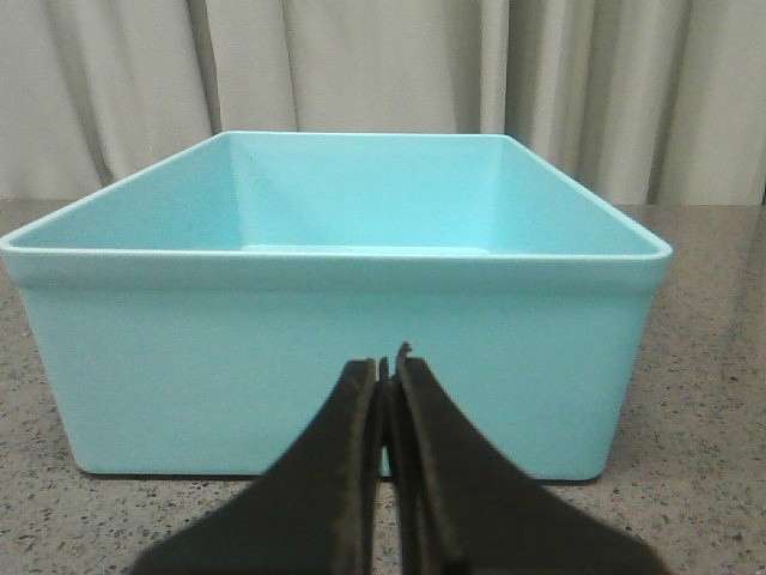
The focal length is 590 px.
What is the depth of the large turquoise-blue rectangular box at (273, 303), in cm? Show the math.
True size: about 21.8 cm
Endpoints: (24, 300), (649, 308)
Size in the image = sqrt((649 - 24)^2 + (308 - 300)^2) = 625 px
Distance = focal length * true size / size in the image = 590 * 21.8 / 625 = 20.6 cm
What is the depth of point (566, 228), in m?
0.309
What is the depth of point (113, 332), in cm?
21.1
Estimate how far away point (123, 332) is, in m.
0.211
